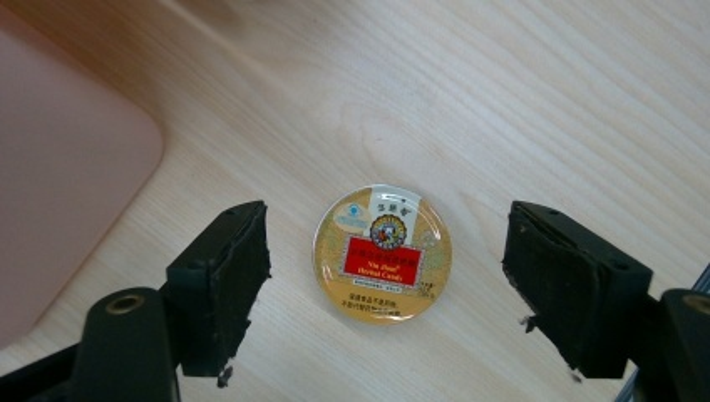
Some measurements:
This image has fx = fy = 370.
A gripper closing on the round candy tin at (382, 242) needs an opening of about 67 mm.
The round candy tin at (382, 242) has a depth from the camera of 182 mm.
